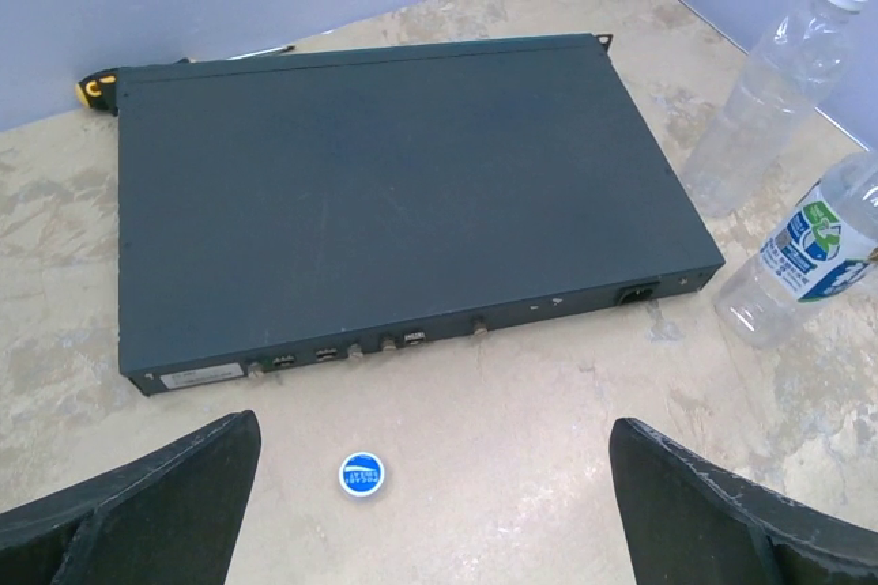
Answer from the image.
If the wrist rolled 180 degrees so the camera is upside down, would the loose cap seen at (361, 474) show up to the left or right of the upright bottle seen at (769, 102)?
A) left B) right
B) right

Which way does the upright bottle seen at (769, 102) slide in the picture if it's pulled toward the loose cap seen at (361, 474), right or left?
A) left B) right
A) left

If the items were numbered upward starting from the bottom of the picture, which of the upright bottle seen at (769, 102) or the loose cap seen at (361, 474) gets the larger number?
A) the loose cap B) the upright bottle
B) the upright bottle

A tally swapped the sizes of the two items. Which item, the loose cap seen at (361, 474) or the black box seen at (395, 204), did it record as the small one?
A) the black box B) the loose cap
A) the black box

